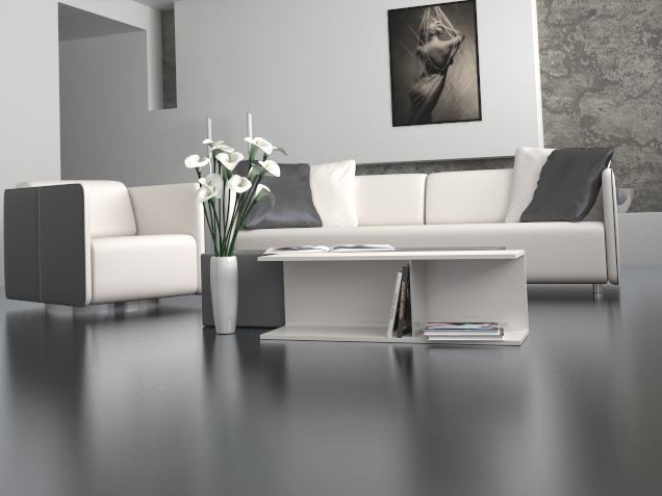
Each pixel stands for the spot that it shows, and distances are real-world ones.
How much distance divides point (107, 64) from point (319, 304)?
5684 mm

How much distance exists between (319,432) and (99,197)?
3429 millimetres

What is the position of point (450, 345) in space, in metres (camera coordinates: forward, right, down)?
(3.32, 0.41, 0.34)

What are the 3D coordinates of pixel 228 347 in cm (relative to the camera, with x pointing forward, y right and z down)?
(337, -37, 36)

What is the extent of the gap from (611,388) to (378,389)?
0.61 meters

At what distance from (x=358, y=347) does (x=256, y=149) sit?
3.02ft

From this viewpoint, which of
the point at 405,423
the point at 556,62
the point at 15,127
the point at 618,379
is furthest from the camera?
the point at 556,62

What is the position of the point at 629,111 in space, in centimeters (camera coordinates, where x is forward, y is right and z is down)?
(739, 235, -109)

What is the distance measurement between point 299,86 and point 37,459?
641 centimetres

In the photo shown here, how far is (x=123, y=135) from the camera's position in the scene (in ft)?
28.4

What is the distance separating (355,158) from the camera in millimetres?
7874

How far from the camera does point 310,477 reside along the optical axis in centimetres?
174

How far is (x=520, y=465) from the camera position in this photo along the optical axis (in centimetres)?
181

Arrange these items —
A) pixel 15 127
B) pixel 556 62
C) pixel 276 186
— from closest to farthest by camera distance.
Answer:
pixel 276 186 < pixel 15 127 < pixel 556 62

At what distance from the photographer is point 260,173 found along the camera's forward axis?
11.7 ft

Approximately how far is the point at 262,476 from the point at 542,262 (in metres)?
3.54

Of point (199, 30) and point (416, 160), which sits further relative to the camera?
point (199, 30)

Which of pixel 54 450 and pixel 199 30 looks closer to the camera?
pixel 54 450

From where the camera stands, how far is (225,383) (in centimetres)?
269

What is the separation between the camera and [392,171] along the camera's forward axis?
8063mm

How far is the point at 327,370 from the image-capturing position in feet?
9.39

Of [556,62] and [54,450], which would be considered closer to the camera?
[54,450]

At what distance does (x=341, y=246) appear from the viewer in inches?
153
